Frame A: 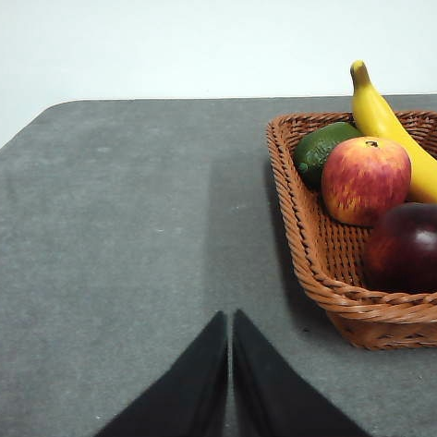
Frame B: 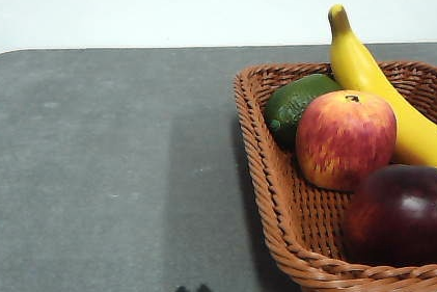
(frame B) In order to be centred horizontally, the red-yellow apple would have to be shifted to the left.
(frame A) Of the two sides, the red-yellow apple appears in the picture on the right.
